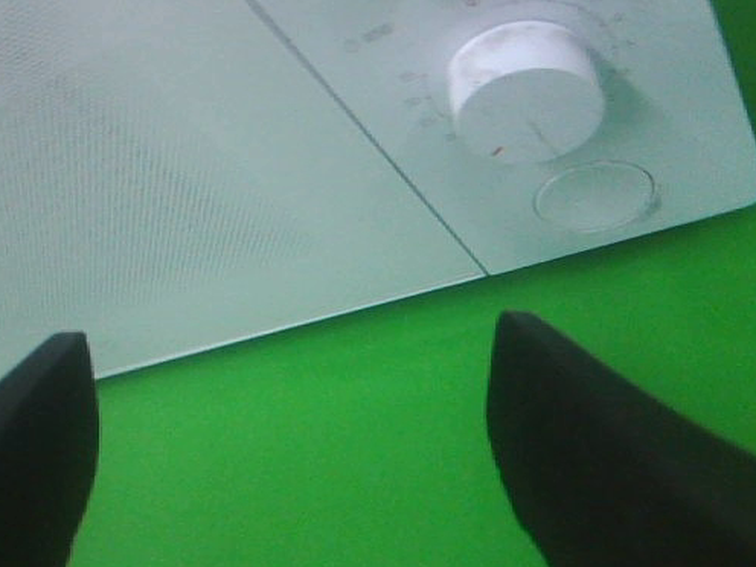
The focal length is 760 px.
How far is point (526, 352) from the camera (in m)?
0.109
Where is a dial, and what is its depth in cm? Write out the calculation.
Location: (528, 90)
Edge pixels: (452, 113), (596, 72)
Apparent size = sqrt((596 - 452)**2 + (113 - 72)**2) = 150 px
Real size ~ 3.6 cm
Distance from the camera = focal length * real size / apparent size = 760 * 3.6 / 150 = 18.2 cm
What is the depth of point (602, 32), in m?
0.192
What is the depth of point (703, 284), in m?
0.255
